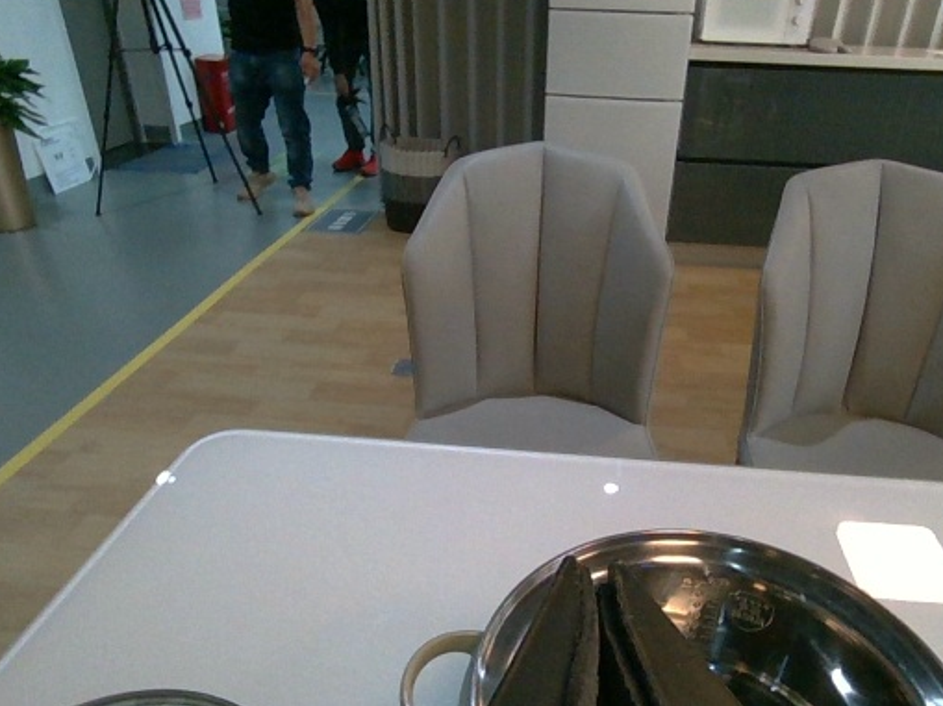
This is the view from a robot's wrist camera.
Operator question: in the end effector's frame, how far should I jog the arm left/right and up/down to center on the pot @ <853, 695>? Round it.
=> Right by 17 cm, down by 27 cm
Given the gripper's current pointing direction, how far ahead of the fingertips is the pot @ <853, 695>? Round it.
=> Around 20 cm
